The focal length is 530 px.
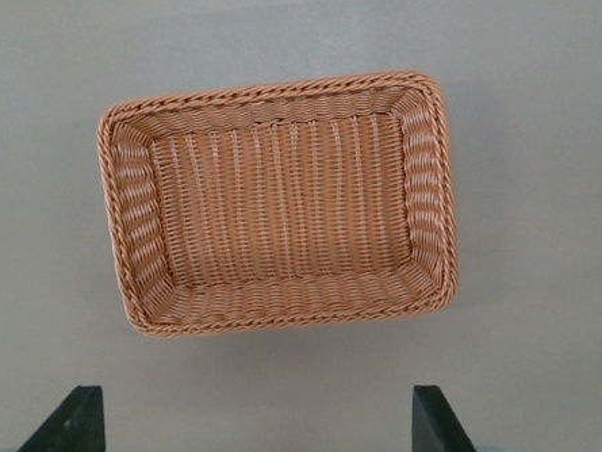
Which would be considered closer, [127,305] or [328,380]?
[127,305]

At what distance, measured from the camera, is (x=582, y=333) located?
0.611 meters

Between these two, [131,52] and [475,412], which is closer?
[131,52]

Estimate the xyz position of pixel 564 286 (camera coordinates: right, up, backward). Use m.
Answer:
(0.299, -0.068, -0.601)

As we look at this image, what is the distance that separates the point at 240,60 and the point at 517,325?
43.2 cm

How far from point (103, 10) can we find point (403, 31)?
12.68 inches

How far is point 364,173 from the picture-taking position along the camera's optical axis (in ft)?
1.880

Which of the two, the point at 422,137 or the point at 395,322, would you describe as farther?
the point at 395,322

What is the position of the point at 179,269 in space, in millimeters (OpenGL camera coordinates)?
(-138, -49, -592)

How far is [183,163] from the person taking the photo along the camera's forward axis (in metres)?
0.569

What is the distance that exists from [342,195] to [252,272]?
5.26 inches

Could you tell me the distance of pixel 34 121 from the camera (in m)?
0.566

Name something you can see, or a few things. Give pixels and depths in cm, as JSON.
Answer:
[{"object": "brown basket", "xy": [275, 92], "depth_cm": 49.6}]

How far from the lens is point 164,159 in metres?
0.568

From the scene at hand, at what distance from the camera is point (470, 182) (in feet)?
1.898

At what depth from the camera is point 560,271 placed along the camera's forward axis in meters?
0.598

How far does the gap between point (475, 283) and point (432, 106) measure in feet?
0.726

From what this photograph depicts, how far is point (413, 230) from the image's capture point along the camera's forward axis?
1.908 feet
